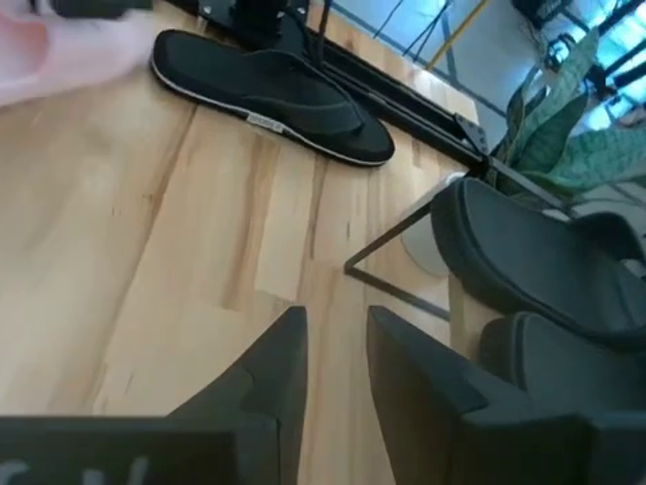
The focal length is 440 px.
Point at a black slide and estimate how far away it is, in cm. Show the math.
Position in the image: (267, 86)
Endpoints: (155, 41), (391, 137)
Size in the image = sqrt((391 - 155)^2 + (137 - 41)^2) = 255 px
Real size: about 28.5 cm
Depth = focal length * real size / size in the image = 440 * 28.5 / 255 = 49.2 cm
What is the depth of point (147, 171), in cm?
37.3
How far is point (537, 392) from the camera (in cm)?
21.4
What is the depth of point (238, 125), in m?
0.45
